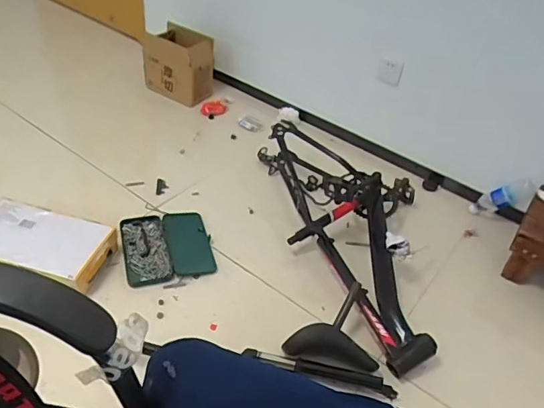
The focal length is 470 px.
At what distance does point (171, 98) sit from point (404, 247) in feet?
3.614

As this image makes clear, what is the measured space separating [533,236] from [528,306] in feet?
0.750

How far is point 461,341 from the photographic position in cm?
124.1

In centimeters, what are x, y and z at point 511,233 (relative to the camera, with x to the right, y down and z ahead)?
(80.1, 10.0, 156.5)

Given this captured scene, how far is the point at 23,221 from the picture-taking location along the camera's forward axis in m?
1.228

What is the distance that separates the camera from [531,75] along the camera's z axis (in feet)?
3.715

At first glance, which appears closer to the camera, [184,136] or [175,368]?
[175,368]

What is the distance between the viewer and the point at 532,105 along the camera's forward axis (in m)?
1.290

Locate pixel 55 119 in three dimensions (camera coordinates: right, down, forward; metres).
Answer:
(-0.824, -0.320, 1.778)

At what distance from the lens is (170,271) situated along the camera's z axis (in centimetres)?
125.7

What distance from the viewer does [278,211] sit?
1550mm

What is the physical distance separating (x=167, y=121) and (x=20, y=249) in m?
0.822

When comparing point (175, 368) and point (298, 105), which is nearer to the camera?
point (175, 368)

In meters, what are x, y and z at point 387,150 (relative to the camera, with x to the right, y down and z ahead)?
(0.433, -0.200, 1.755)

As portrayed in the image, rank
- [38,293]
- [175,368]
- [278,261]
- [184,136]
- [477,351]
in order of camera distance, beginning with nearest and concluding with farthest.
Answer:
[38,293] → [175,368] → [477,351] → [278,261] → [184,136]

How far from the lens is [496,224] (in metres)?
1.585

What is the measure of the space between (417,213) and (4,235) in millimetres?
1251

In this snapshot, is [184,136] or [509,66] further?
[184,136]

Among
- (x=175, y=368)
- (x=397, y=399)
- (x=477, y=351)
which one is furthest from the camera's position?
(x=477, y=351)

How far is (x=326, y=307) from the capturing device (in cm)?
128.8

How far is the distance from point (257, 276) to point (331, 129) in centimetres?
80.8

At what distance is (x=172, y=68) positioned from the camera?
1.767 metres

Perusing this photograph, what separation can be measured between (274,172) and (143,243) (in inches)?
20.76
